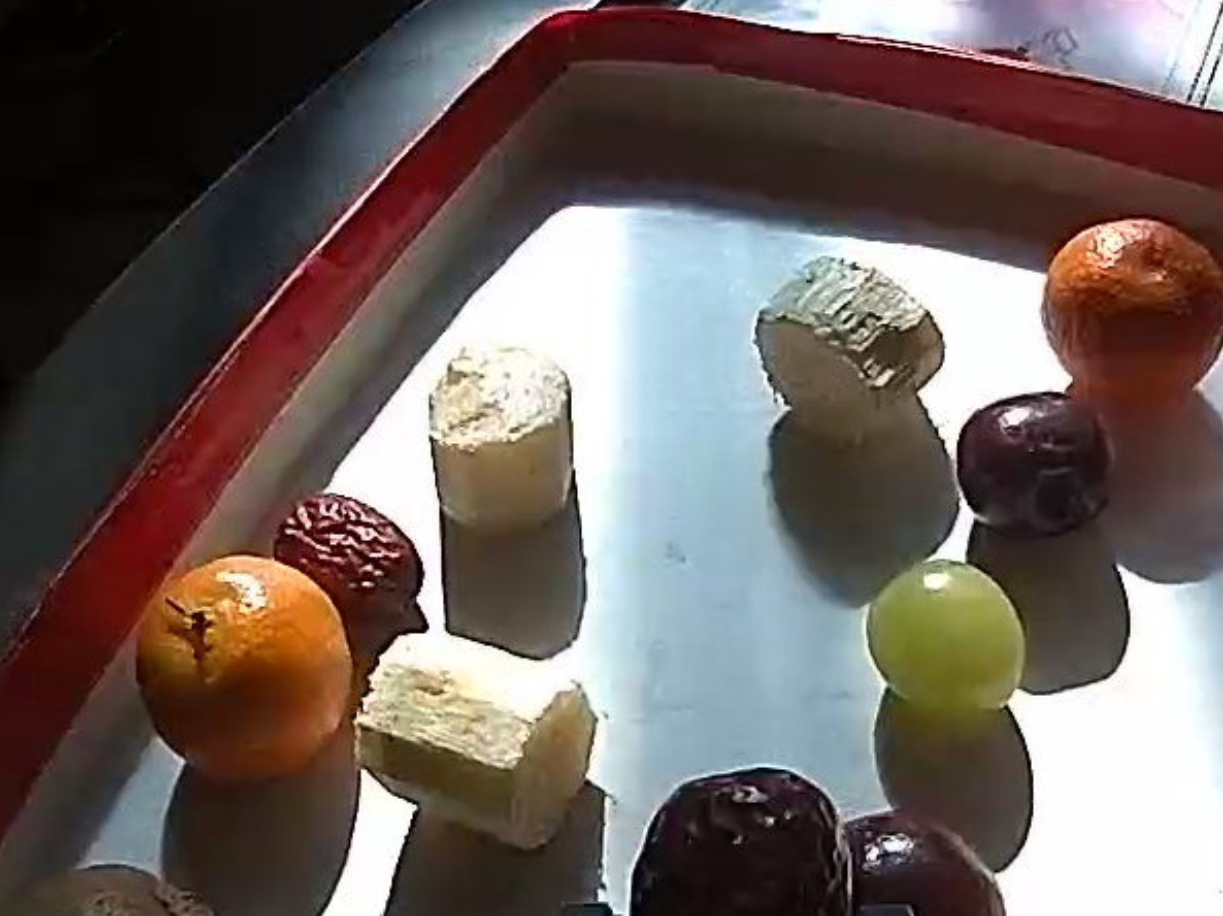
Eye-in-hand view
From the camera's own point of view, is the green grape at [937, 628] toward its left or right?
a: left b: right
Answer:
b
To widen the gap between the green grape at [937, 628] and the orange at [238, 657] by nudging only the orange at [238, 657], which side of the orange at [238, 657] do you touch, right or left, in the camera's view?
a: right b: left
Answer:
a
